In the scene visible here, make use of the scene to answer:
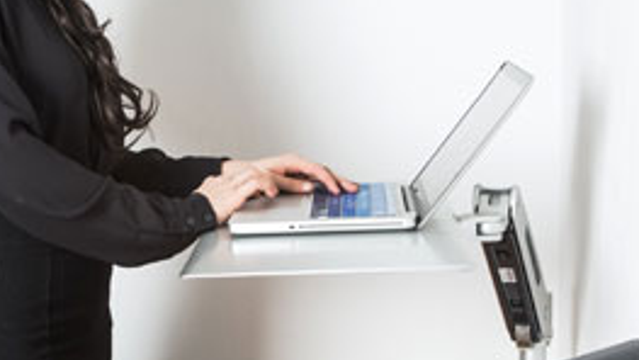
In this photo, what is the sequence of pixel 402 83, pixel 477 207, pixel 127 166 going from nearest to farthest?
1. pixel 477 207
2. pixel 127 166
3. pixel 402 83

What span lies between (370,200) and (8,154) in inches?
20.1

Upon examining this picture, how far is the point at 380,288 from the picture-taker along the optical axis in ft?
9.08

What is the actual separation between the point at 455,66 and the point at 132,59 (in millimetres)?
594

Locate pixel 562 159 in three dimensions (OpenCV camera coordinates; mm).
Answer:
(427, -37, 2634)

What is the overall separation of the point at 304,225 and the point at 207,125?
938 mm

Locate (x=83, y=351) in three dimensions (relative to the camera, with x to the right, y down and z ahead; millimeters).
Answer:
(-318, 231, 1976)

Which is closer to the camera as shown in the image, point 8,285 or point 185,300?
point 8,285

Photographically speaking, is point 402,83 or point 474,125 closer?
point 474,125

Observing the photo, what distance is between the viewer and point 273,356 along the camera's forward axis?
110 inches

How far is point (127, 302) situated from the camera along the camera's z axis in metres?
2.79

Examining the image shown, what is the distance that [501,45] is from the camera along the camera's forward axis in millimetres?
2658

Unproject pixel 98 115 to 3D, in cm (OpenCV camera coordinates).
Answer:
(-31, -9, 204)

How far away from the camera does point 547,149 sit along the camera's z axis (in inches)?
105

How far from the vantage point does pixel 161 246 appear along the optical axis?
6.14ft

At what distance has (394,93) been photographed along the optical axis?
269cm

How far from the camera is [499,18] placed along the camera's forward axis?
265 centimetres

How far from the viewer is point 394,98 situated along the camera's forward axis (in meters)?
2.69

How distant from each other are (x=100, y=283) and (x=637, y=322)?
2.47 ft

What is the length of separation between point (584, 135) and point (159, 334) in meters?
0.97

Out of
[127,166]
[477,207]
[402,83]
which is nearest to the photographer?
[477,207]

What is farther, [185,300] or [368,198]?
[185,300]

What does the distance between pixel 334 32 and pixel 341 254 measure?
1050mm
